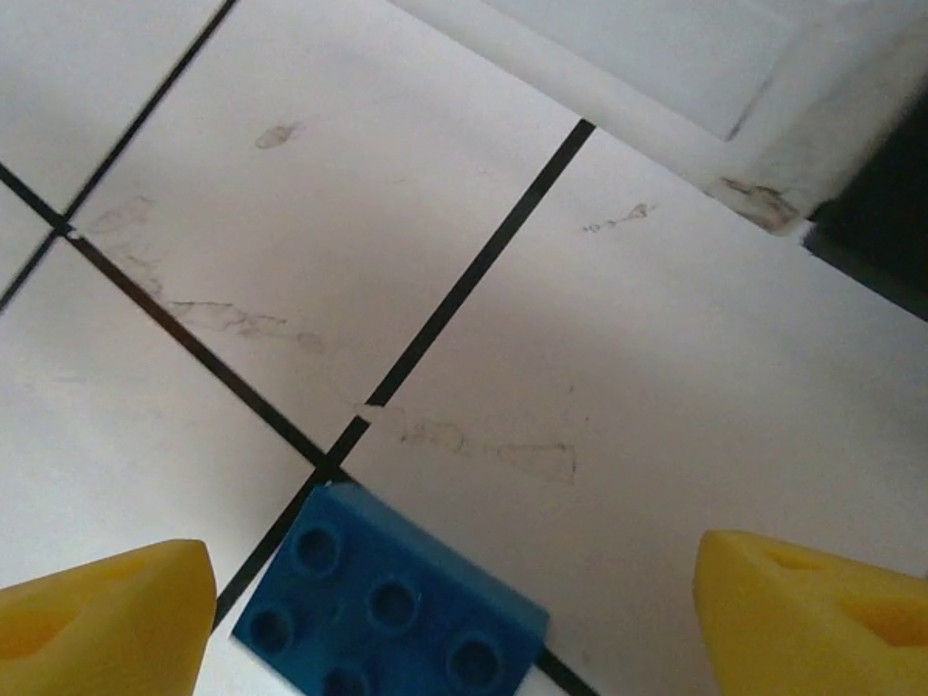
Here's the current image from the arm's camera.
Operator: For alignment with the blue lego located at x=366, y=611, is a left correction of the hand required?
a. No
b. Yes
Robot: b. Yes
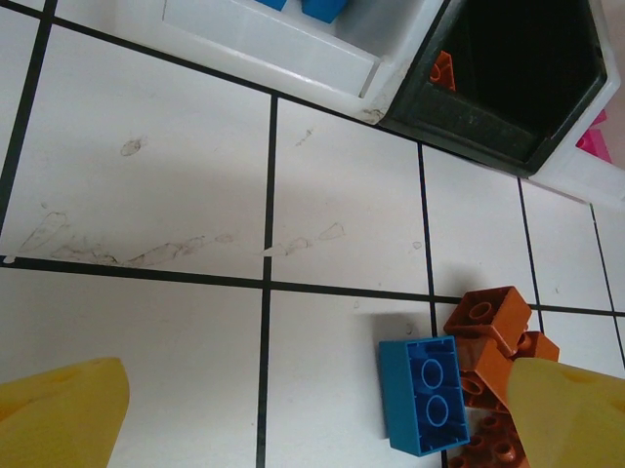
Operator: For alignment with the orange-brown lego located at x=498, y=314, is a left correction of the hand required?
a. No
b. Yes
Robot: a. No
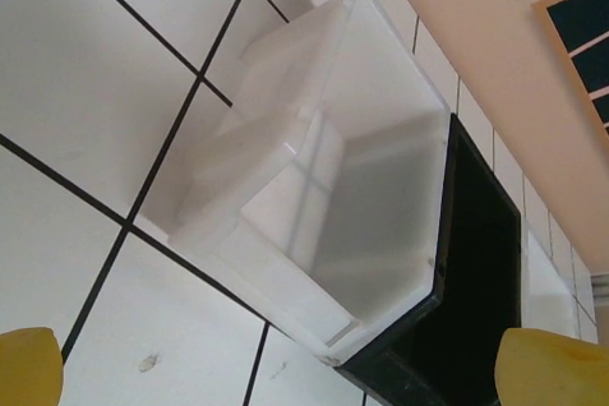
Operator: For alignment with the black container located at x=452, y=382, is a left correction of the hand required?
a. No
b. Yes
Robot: a. No
